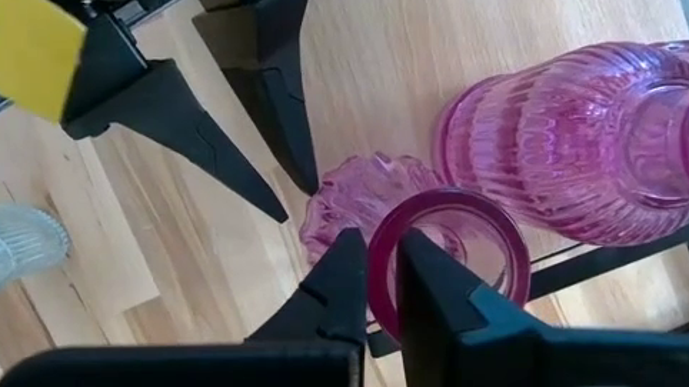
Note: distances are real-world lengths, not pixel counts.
point-to-point distance the point at x=193, y=167–the point at x=352, y=96:
18.4 cm
lens-to-point at x=463, y=72 distance:
21.6 cm
greater camera distance (the point at x=352, y=96, the point at x=203, y=290):
the point at x=203, y=290
